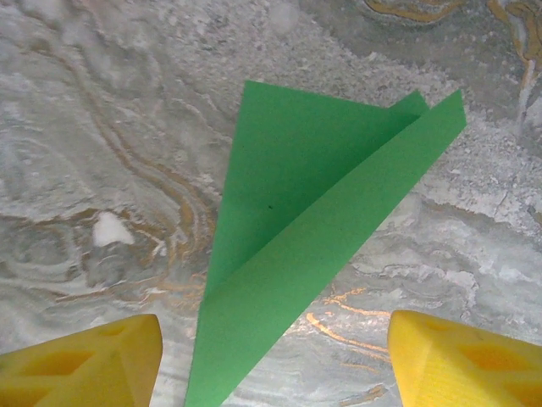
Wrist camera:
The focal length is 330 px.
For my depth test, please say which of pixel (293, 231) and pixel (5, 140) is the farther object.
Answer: Pixel (5, 140).
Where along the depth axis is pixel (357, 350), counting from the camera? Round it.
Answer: Roughly 0.16 metres.
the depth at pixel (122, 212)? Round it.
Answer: Roughly 0.16 metres.
